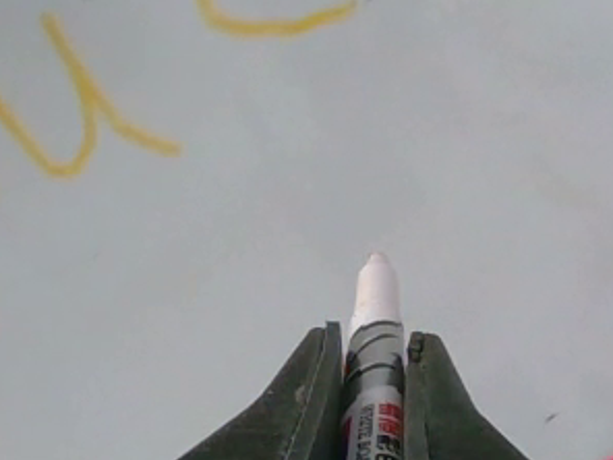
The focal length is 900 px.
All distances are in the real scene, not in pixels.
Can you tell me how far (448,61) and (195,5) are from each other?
0.249ft

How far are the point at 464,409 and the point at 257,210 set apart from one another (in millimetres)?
194

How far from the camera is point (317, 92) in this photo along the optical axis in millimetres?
274

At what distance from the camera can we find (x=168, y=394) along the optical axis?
1.091 ft

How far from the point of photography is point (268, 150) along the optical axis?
28.4cm

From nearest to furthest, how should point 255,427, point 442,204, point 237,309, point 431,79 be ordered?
point 255,427
point 431,79
point 442,204
point 237,309

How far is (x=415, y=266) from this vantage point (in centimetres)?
30.2

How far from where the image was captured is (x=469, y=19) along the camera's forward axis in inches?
10.35

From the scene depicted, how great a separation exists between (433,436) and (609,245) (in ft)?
0.731

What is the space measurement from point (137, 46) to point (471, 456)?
0.210 metres

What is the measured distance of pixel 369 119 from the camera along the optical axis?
10.91 inches

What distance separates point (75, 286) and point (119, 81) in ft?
0.249

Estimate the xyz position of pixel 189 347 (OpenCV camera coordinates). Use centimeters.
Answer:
(-4.0, 4.1, 32.4)

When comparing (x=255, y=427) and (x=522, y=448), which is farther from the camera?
(x=522, y=448)

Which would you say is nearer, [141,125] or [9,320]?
[141,125]

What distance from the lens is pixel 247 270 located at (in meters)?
0.307

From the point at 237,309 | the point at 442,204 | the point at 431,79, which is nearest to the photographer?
the point at 431,79

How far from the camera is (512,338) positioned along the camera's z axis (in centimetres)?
31.5

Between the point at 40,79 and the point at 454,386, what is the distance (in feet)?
0.668

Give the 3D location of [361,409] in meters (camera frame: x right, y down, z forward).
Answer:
(0.008, 0.024, 0.121)

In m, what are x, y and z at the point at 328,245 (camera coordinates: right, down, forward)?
(0.008, 0.005, 0.298)

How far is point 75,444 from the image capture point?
0.341 m
